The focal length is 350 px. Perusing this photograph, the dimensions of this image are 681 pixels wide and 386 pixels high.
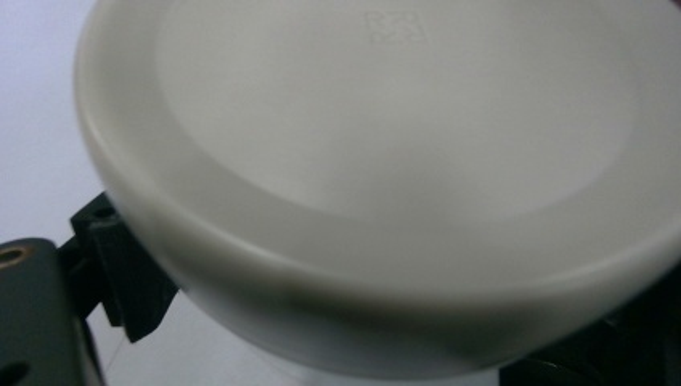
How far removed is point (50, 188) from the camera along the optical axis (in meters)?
0.23

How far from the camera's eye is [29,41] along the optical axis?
0.33 meters

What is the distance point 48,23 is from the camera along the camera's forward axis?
345 mm

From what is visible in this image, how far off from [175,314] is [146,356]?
0.02m

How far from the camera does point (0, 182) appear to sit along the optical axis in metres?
0.23

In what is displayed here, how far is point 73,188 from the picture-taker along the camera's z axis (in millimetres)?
235

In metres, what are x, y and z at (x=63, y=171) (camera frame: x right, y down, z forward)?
(-0.195, -0.015, 0.243)

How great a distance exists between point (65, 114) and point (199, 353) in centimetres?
22.2

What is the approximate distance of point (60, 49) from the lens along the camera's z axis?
320 millimetres

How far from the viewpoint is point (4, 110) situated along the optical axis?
0.27 metres

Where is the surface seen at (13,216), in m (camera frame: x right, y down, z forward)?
(-0.209, 0.015, 0.221)

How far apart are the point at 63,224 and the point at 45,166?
56 millimetres

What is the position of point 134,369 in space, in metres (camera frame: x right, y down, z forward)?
(-0.106, 0.090, 0.178)

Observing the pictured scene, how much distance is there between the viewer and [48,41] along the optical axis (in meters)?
0.33

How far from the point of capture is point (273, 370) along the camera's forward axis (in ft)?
0.60
